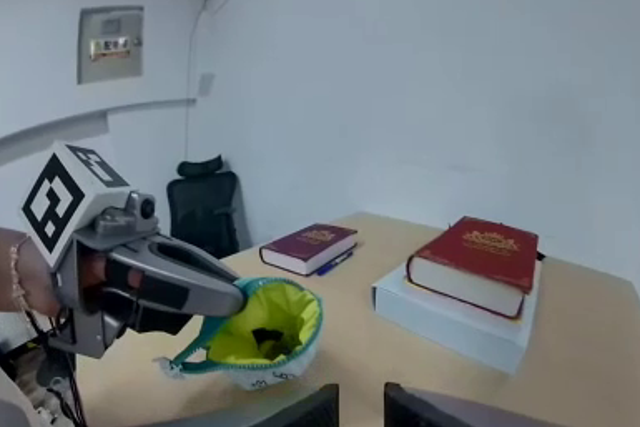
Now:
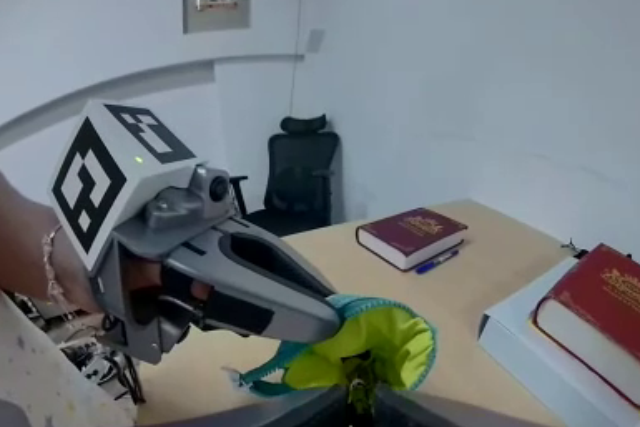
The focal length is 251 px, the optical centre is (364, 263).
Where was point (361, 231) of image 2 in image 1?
[264, 250]
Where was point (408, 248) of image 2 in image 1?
[306, 255]
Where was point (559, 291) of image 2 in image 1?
[422, 251]
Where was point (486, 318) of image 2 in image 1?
[374, 289]
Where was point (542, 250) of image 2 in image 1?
[427, 238]
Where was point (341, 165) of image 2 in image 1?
[242, 202]
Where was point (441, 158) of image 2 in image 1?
[331, 180]
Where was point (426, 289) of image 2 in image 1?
[326, 284]
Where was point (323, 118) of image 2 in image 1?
[219, 159]
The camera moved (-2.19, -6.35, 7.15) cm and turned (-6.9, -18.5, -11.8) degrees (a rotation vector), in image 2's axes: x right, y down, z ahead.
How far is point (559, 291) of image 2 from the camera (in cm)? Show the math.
Match in image 1: (422, 251)
Lens distortion: too large to triangulate
Estimated depth ≈ 25.2 cm
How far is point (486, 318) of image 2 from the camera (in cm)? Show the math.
Match in image 1: (374, 289)
Lens distortion: too large to triangulate
Estimated depth ≈ 32.4 cm
